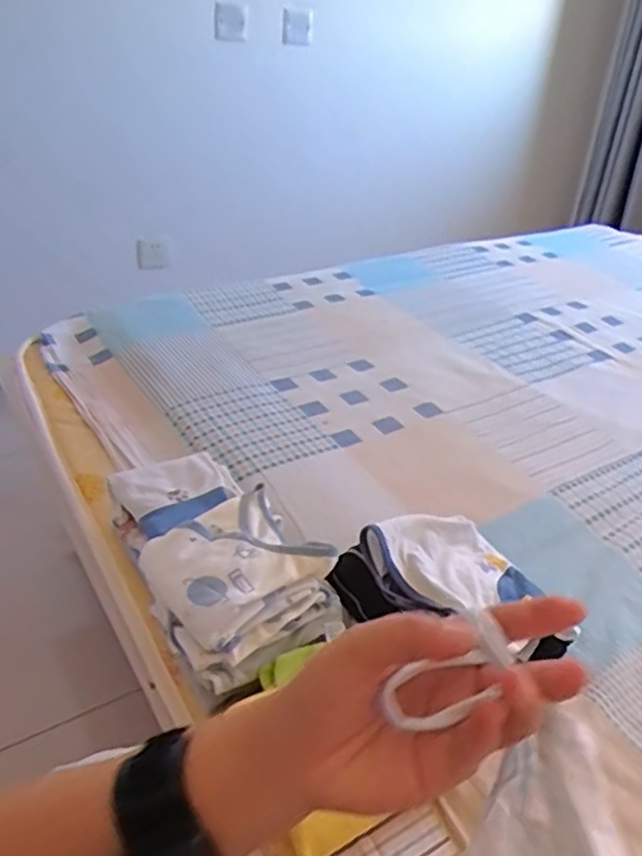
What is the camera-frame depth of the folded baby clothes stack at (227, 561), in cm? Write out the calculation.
Opposite edges: (154, 463), (254, 681)
Actual span across the view ≈ 25.1 cm
Span in the image = √((254 − 154)² + (681 − 463)²) = 240 px
Focal length ≈ 680 px
Distance = focal length × actual span ÷ span in the image = 680 × 25.1 ÷ 240 = 71.1 cm
